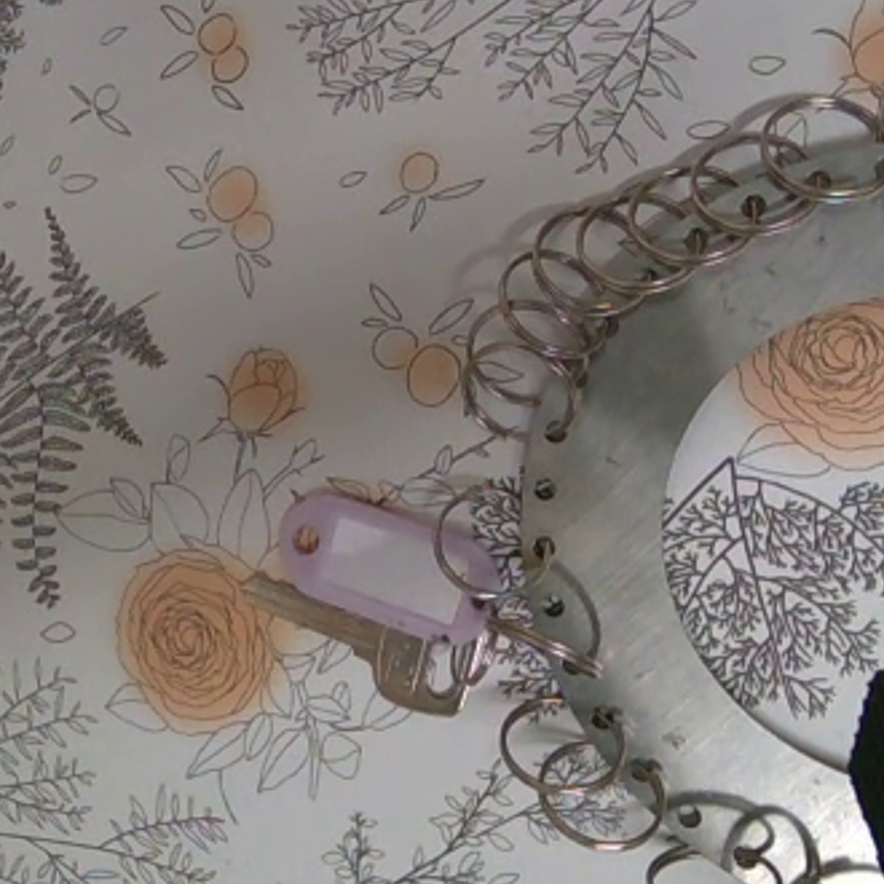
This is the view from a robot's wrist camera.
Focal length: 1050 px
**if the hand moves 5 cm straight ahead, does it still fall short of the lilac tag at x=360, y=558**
Yep.

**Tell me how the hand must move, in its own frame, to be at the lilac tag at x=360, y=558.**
Right: 0.5 cm, down: 6.2 cm, forward: 10.7 cm.

